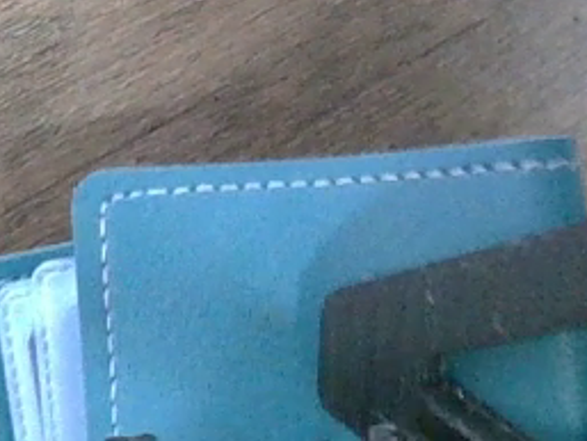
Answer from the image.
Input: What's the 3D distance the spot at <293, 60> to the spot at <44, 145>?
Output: 4.0 cm
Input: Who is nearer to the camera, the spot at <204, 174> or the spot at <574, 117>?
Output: the spot at <204, 174>
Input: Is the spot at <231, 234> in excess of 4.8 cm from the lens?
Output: yes
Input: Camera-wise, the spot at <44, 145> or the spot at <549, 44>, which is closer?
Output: the spot at <44, 145>
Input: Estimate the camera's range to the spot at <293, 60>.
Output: 14.0 cm
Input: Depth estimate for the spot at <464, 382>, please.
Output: 10.3 cm
